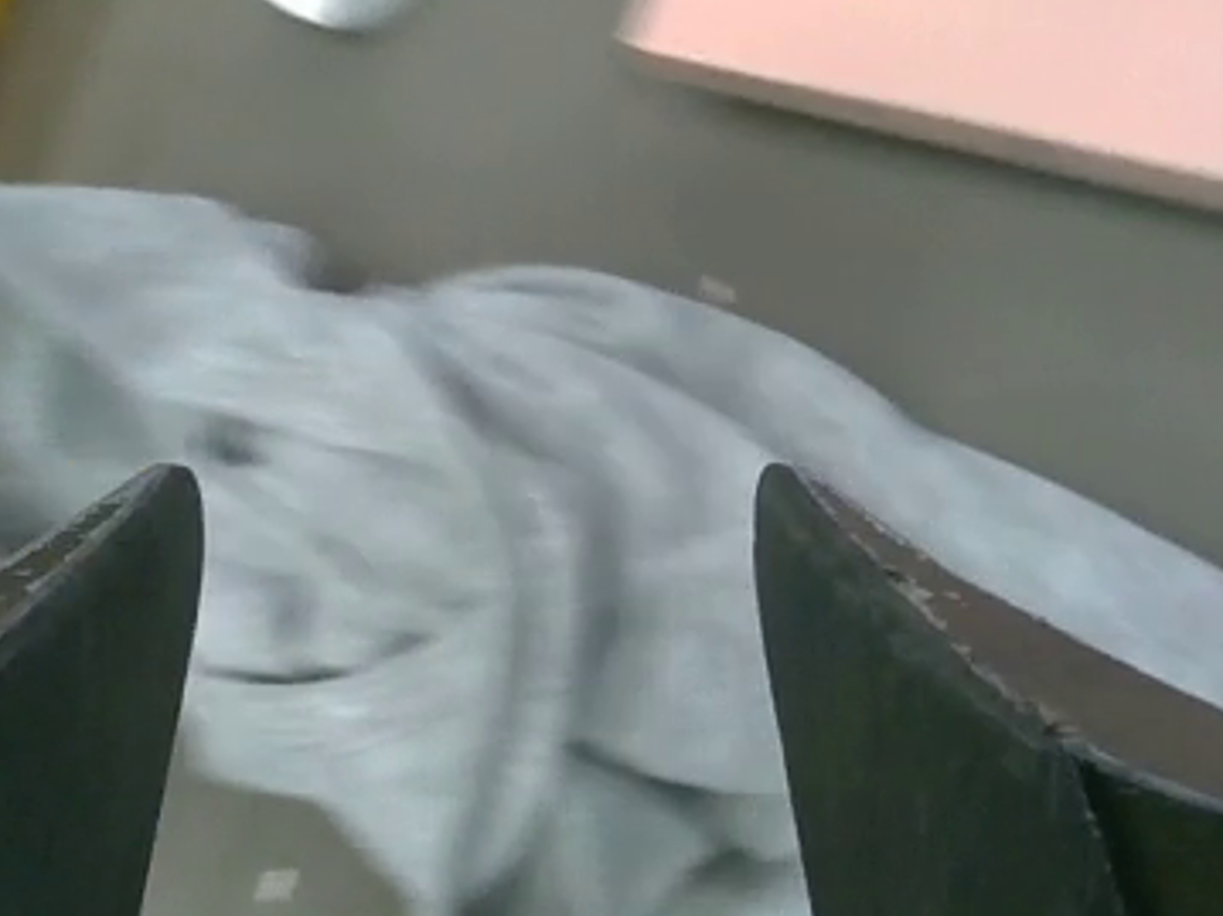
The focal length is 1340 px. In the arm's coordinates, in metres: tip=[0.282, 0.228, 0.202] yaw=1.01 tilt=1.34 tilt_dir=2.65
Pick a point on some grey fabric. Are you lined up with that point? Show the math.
Grey fabric: at (485, 635)
Going straight down, the gripper lands at: (657, 689)
Offset right in the image ~ -0.031 m
Offset up in the image ~ 0.010 m
Image right, in the arm's axes = (cos(yaw), sin(yaw)) = (cos(1.01), sin(1.01)) = (0.532, 0.847)
Image up, in the arm's axes = (-sin(yaw), cos(yaw)) = (-0.847, 0.532)
Move = offset right * image right + offset up * image up = -0.031 * (0.532, 0.847) + 0.010 * (-0.847, 0.532) = (-0.025, -0.021) m
Target = tip + move = (0.282, 0.228) + (-0.025, -0.021) = (0.257, 0.207) m
Distance to move = sqrt((-0.025)**2 + (-0.021)**2) = 0.033 m
Lined up (within 0.02 m)? 0.033 >= 0.02, so no
